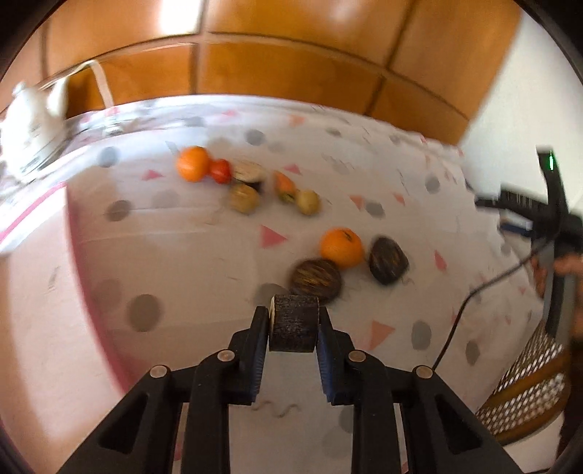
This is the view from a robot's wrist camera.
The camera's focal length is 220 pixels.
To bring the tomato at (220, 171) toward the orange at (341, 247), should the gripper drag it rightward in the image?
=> yes
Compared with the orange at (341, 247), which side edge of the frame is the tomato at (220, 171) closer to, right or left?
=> left
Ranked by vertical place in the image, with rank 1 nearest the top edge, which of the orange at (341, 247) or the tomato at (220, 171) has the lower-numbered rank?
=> the tomato
